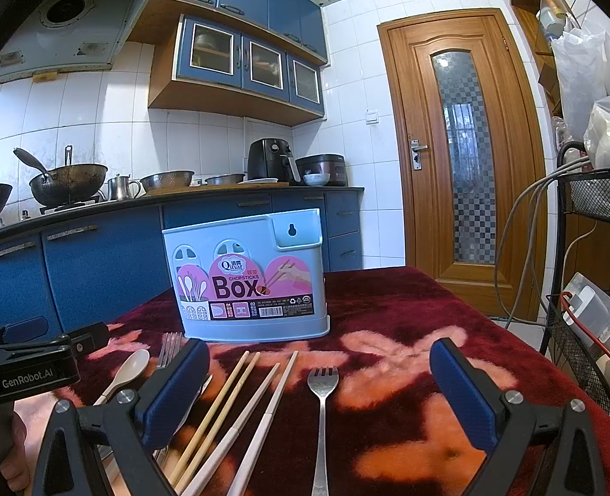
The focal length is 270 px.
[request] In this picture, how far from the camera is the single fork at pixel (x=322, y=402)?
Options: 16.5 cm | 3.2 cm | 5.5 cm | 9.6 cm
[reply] 16.5 cm
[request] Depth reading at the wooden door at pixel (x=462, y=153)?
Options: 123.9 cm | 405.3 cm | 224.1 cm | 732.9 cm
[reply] 123.9 cm
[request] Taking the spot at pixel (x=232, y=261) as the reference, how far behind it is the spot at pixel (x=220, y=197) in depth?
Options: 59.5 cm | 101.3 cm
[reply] 59.5 cm
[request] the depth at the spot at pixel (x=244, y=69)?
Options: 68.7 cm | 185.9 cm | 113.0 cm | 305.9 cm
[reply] 113.0 cm
